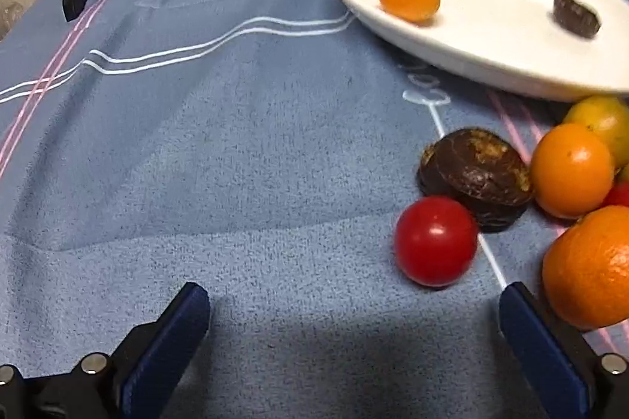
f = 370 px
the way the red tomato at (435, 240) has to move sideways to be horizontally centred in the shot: left.
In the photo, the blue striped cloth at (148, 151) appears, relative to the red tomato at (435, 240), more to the left.
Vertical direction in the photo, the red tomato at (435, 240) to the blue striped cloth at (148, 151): up.
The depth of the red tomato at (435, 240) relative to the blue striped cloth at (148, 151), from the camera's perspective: closer.
